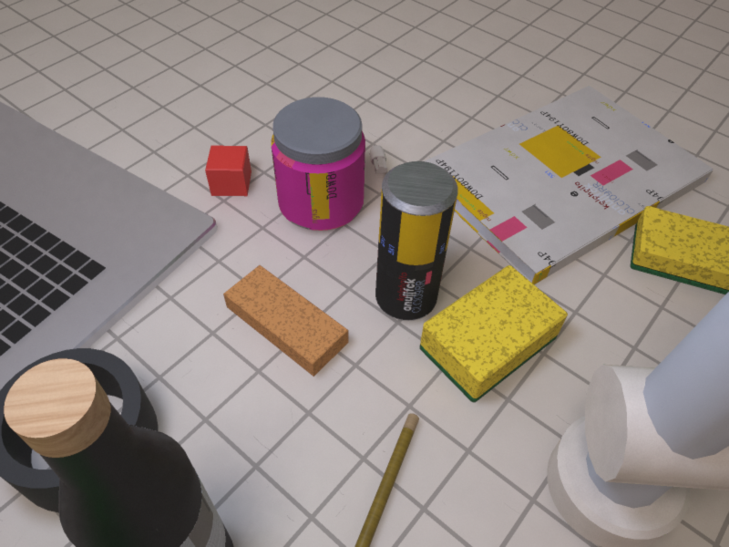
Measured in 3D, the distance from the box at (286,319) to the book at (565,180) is 31 cm.
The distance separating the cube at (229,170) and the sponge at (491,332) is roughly 28 cm.
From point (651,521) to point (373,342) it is 23 cm.
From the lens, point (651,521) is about 38 cm away.
